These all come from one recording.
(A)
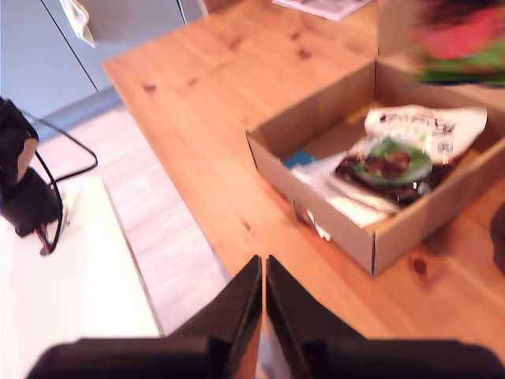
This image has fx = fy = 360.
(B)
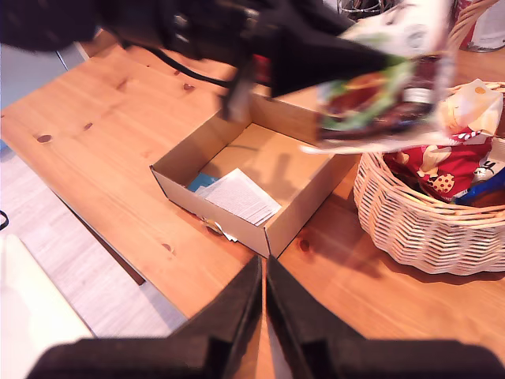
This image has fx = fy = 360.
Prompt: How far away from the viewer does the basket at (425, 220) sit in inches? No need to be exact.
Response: 12

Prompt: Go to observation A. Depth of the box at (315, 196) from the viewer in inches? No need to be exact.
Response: 13

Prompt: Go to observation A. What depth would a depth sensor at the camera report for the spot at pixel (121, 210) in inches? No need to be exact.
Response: 57

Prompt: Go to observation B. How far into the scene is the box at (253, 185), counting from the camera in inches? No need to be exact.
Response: 20

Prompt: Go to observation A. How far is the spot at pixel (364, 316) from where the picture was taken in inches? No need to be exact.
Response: 12

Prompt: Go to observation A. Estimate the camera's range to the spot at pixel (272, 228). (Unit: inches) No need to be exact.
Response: 15

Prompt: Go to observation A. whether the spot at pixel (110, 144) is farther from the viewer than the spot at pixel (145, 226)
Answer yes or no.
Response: yes

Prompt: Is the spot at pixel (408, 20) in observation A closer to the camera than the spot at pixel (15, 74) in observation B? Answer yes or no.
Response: yes

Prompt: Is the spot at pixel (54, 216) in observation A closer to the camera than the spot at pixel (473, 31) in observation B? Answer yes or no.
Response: yes

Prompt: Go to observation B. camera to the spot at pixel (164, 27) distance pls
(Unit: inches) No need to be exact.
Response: 10

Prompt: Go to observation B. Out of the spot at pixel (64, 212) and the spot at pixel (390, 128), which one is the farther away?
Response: spot at pixel (64, 212)

